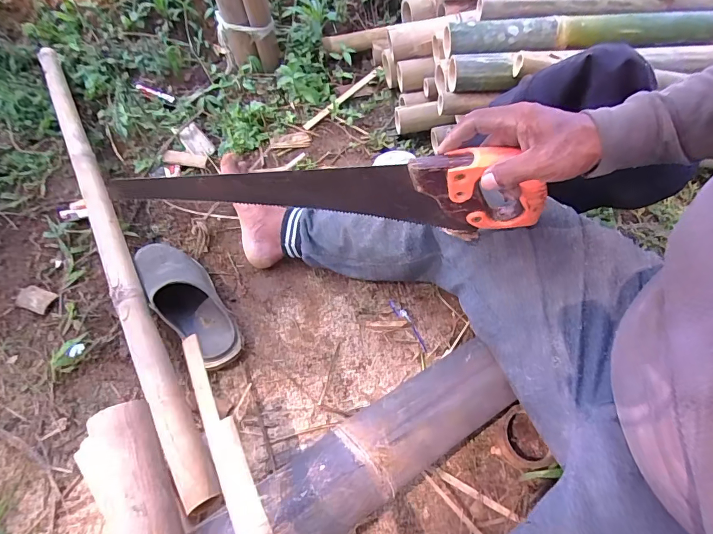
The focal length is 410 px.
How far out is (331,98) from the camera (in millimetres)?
975

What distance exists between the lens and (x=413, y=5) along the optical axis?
931mm

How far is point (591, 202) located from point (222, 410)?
625mm

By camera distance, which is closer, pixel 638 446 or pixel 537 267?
pixel 638 446

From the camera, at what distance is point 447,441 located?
1.598ft

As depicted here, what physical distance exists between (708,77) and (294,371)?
24.68 inches

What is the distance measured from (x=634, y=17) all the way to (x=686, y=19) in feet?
0.344

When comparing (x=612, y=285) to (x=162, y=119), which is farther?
(x=162, y=119)

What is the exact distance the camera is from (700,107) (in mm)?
322

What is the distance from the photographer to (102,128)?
1007 mm

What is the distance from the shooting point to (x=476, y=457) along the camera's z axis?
578mm

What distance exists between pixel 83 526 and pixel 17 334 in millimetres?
371

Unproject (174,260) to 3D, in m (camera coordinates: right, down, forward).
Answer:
(-0.317, -0.011, 0.759)

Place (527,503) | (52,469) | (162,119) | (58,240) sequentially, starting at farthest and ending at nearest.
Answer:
(162,119) > (58,240) > (52,469) > (527,503)

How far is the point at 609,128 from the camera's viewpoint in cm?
34.5

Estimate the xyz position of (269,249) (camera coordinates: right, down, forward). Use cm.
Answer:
(-15.4, -3.1, 75.9)

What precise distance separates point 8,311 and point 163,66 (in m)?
0.639

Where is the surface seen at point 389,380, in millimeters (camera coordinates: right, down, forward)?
(53, 179, 649)

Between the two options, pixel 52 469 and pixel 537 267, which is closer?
pixel 537 267

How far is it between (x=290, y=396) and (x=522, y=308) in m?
0.386

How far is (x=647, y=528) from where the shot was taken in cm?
26.6

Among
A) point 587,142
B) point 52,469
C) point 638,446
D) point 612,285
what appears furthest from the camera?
point 52,469

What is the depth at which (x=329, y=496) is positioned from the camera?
0.436 metres
